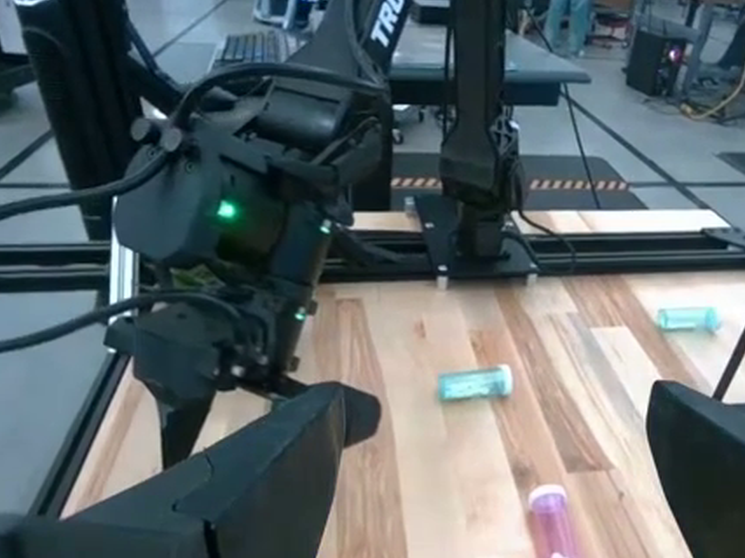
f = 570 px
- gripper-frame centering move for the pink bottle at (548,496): right: 2.4 in and down: 8.1 in
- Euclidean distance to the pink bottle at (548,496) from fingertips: 12.4 in
